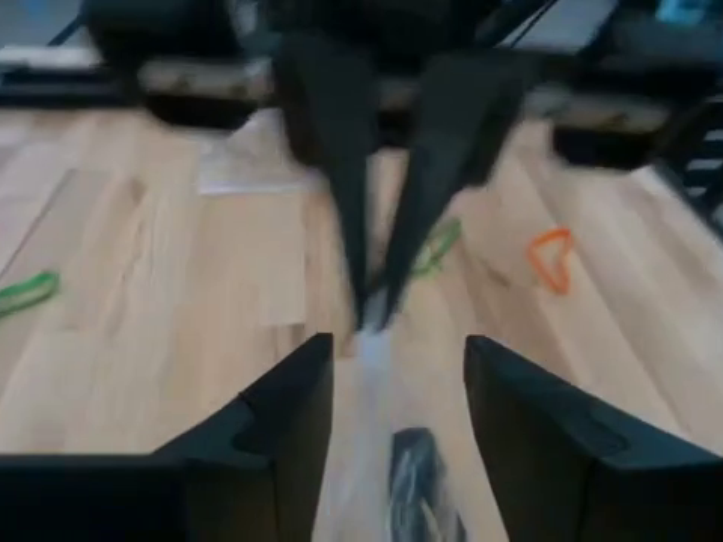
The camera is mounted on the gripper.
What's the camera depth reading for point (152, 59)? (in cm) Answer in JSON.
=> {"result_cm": 15.6}
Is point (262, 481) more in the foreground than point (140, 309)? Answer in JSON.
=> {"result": true}
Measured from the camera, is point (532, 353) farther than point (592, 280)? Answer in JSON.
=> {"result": false}
